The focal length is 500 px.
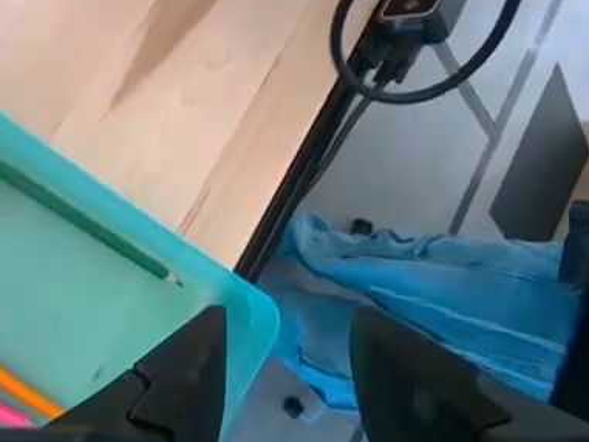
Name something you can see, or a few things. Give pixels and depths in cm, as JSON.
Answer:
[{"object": "green stick", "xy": [17, 180], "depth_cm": 23.3}]

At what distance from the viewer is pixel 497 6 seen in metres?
2.133

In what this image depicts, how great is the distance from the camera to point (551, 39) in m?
2.468

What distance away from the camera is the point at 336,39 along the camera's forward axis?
36.3cm

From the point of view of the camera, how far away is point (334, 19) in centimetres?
35.9

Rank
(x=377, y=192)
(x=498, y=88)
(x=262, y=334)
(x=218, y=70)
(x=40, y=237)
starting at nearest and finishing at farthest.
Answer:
(x=40, y=237)
(x=262, y=334)
(x=218, y=70)
(x=377, y=192)
(x=498, y=88)

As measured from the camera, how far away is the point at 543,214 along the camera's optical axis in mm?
2691

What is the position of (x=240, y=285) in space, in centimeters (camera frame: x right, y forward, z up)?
(-2.9, 26.1, -3.4)

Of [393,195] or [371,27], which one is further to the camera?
[393,195]

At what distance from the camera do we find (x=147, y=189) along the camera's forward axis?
0.932 feet

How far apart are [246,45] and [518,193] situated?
2426 mm

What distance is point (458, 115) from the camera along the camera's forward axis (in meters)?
2.061

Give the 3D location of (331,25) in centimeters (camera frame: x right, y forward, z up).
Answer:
(2.5, 35.9, 13.6)

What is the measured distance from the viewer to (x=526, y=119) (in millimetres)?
2430

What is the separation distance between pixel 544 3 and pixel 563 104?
1.721 feet

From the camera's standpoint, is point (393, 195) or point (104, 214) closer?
point (104, 214)

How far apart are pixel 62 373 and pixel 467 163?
209.7cm

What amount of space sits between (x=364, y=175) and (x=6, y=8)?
5.083 feet
